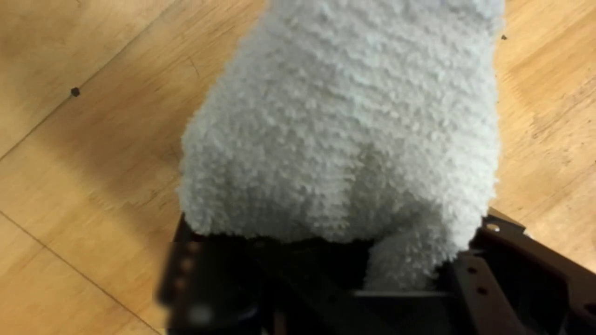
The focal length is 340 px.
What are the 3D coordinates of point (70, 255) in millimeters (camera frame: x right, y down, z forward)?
(-175, 66, 260)

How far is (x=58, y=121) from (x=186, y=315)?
0.704ft

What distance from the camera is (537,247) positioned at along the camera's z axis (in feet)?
0.381

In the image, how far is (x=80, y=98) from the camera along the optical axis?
0.763ft

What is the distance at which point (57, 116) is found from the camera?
0.234 m

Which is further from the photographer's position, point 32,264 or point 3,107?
point 32,264

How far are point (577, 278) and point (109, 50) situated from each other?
267 millimetres

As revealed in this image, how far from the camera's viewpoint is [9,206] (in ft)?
0.806

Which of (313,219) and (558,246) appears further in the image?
(558,246)

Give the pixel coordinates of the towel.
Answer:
[345,117]

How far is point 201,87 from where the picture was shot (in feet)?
0.787

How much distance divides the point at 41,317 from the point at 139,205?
12.4 centimetres

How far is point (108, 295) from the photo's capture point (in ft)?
0.894

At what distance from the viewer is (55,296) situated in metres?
0.267

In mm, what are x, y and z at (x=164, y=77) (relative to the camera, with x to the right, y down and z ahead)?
(-93, -63, 235)

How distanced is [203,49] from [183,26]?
0.74 inches

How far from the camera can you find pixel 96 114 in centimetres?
23.6

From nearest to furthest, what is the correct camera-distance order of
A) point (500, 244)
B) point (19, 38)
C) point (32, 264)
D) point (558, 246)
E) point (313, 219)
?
point (313, 219), point (500, 244), point (19, 38), point (32, 264), point (558, 246)
